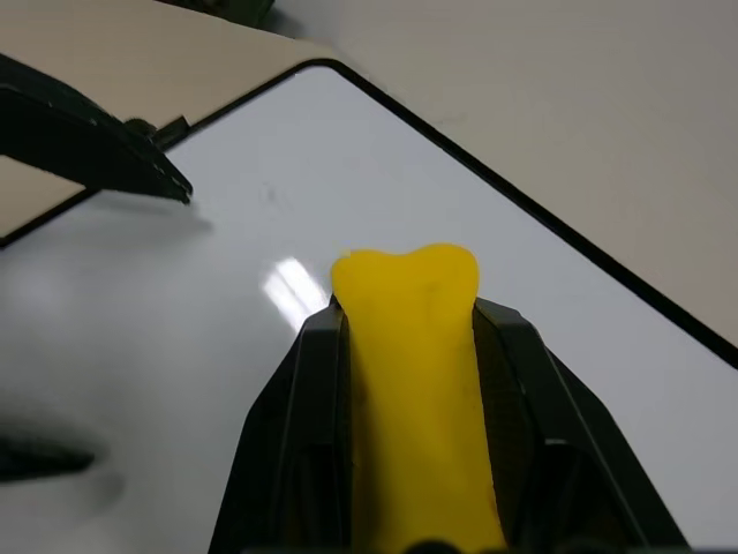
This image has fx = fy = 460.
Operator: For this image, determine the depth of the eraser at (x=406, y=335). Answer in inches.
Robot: Around 3.8 inches.
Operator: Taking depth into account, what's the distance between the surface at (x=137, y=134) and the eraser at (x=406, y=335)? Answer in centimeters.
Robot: Roughly 9.5 centimeters in a straight line.
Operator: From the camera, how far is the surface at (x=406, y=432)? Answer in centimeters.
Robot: Approximately 8.7 centimeters.
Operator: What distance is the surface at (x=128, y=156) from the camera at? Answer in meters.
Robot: I'd say 0.121 meters.
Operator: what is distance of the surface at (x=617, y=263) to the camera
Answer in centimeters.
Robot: 11.6 centimeters.
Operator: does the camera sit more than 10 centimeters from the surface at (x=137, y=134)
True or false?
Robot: True.
